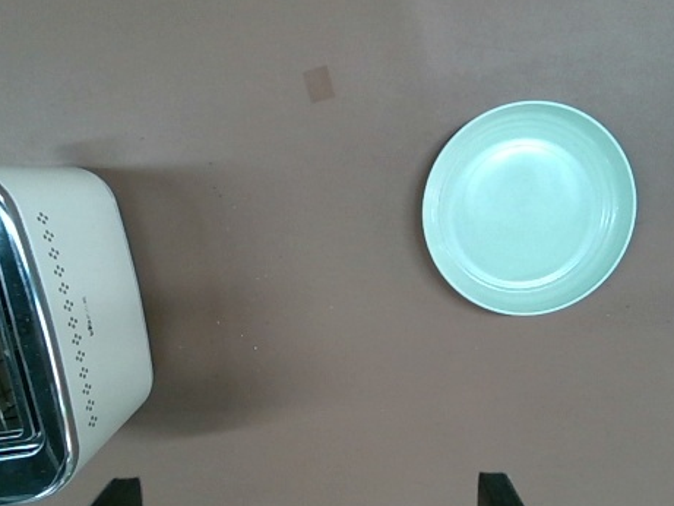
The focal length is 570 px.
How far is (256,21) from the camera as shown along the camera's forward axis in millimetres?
531

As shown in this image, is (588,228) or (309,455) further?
(309,455)

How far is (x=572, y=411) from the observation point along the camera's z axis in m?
0.573

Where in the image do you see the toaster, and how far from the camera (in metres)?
(69,313), 0.423 metres

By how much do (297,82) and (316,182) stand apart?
0.094 meters

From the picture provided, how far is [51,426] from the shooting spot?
403mm

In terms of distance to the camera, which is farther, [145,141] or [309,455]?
[309,455]

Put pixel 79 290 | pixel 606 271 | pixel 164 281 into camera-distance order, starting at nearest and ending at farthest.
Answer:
pixel 79 290, pixel 606 271, pixel 164 281

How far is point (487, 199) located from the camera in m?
0.541

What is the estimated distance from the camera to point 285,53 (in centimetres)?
53.4

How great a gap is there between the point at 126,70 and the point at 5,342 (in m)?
0.278

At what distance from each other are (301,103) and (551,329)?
1.088 ft

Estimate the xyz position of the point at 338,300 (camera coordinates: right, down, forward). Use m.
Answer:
(0.002, 0.048, 0.565)

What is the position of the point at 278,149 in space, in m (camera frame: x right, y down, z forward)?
(-0.056, -0.098, 0.547)

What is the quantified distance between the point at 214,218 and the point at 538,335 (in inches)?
13.52

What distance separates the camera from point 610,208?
0.533m

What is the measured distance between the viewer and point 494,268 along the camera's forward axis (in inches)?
21.57

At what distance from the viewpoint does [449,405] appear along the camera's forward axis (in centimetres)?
57.7
